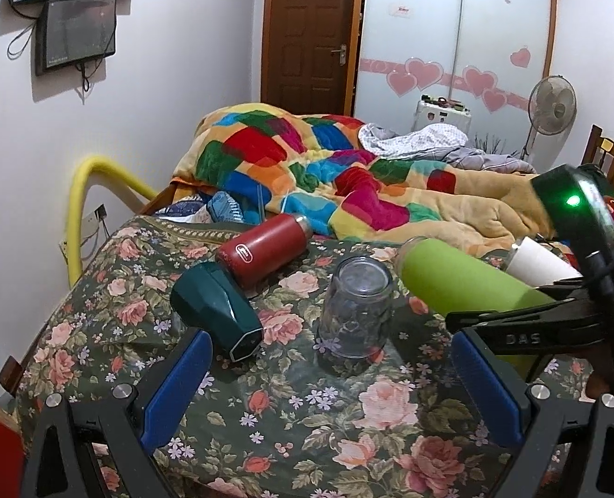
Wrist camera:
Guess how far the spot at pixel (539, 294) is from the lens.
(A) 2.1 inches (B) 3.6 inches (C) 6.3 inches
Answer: C
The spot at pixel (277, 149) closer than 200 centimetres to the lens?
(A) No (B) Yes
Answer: B
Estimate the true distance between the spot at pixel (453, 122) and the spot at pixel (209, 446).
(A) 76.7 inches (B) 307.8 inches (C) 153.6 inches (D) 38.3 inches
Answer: A
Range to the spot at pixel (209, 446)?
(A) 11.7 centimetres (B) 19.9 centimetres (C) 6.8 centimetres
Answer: B
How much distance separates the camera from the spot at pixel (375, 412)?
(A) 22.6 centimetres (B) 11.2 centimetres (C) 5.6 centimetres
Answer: A
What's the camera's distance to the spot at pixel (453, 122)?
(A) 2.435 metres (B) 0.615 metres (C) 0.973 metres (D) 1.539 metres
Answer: D
